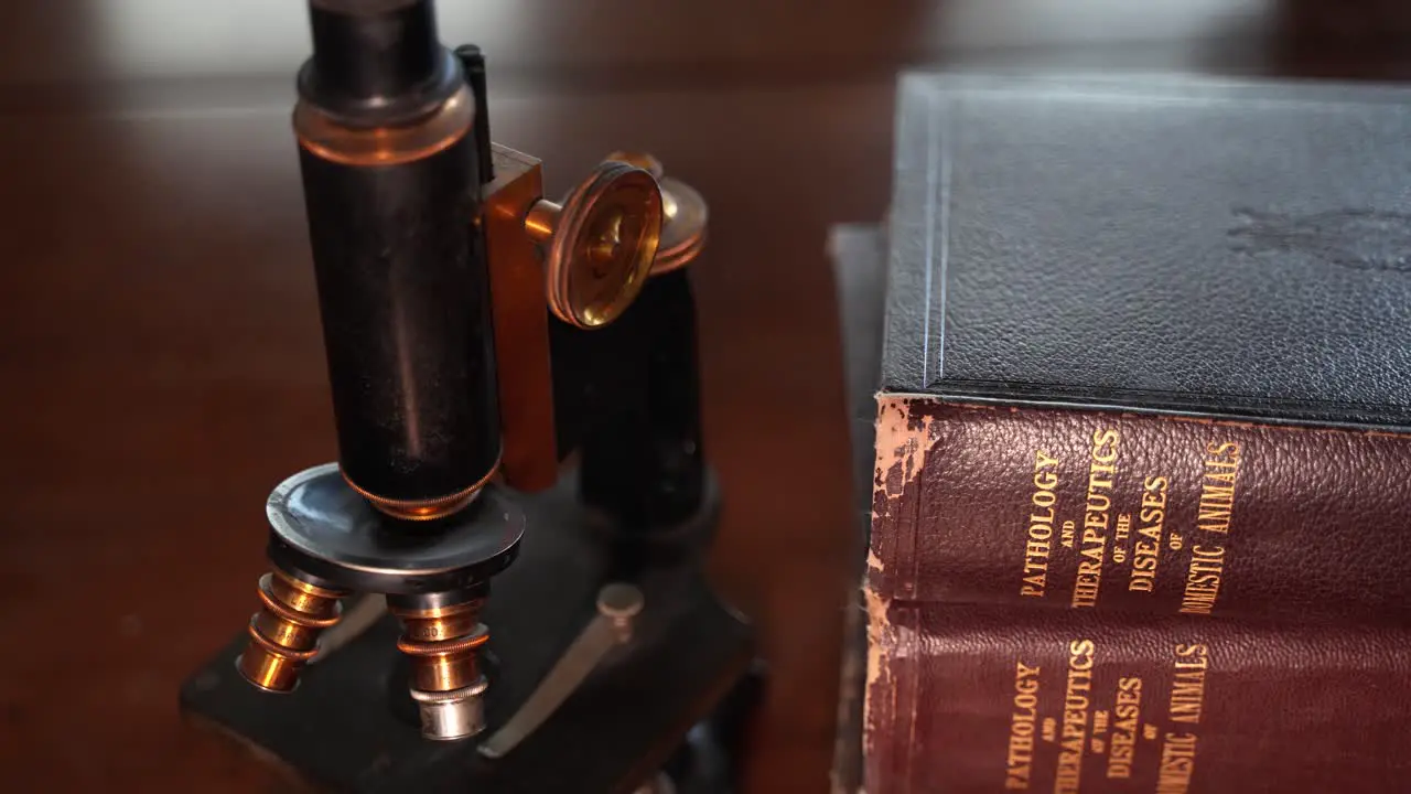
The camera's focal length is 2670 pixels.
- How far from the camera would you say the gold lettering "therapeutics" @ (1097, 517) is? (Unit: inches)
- About 20.9 inches.
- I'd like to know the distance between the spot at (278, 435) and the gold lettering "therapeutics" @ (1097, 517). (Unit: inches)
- I'd say 9.3 inches.
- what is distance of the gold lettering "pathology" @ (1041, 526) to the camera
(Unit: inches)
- Close to 21.0 inches.
